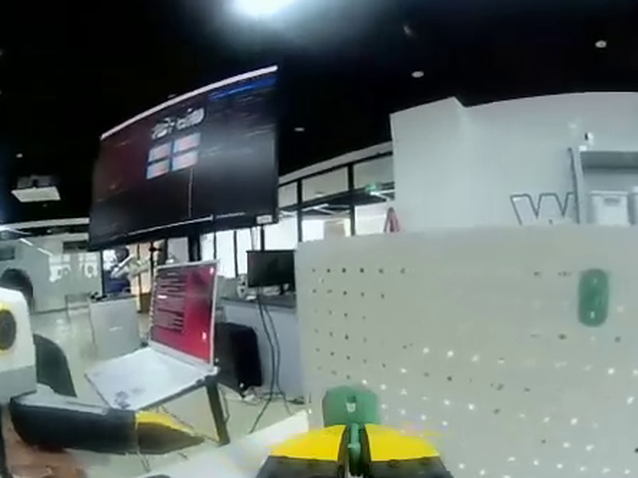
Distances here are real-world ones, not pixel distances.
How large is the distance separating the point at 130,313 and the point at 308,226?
3.122 meters

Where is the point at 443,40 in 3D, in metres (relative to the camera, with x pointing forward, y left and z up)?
(1.885, -0.902, 1.613)

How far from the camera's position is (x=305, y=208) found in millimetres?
5048

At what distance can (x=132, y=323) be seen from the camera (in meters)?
3.617

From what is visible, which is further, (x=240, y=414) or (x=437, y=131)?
(x=437, y=131)

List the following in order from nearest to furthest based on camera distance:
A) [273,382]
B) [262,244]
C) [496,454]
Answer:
1. [496,454]
2. [273,382]
3. [262,244]

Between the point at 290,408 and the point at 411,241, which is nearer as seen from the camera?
the point at 411,241

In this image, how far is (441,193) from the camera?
2659mm

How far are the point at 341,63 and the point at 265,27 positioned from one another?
76.4 centimetres

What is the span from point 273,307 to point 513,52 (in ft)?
9.780

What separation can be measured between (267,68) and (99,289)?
559.8 centimetres

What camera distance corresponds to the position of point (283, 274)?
10.074ft

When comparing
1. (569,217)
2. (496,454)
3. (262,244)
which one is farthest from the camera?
(262,244)

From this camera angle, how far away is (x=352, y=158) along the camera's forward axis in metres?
4.297

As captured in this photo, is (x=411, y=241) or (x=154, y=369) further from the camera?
(x=154, y=369)

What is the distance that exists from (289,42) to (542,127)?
225.0 cm

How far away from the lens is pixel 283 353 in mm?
2492

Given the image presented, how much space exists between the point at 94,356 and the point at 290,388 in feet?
9.349

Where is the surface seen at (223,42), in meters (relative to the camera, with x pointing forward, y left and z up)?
(1.957, 0.782, 1.576)

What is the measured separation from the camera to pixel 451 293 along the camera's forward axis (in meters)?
0.252

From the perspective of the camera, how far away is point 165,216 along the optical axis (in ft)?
2.044

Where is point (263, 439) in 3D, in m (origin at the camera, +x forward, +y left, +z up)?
(0.500, 0.121, -0.391)

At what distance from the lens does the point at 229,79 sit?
61.6 cm
